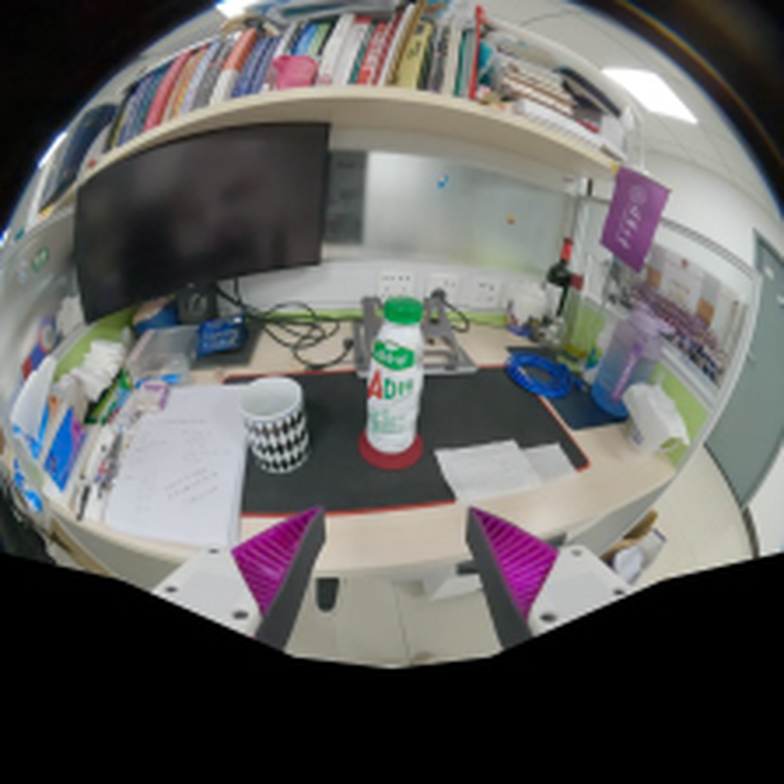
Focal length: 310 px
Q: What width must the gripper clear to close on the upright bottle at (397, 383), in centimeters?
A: approximately 5.9 centimeters
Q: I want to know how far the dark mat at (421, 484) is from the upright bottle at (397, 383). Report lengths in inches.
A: approximately 5.2 inches
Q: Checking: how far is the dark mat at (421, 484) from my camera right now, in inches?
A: approximately 14.5 inches
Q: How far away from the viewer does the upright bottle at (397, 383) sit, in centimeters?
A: approximately 34.1 centimeters
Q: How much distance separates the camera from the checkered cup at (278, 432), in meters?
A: approximately 0.325 meters
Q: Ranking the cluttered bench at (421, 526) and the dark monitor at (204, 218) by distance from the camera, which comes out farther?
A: the dark monitor
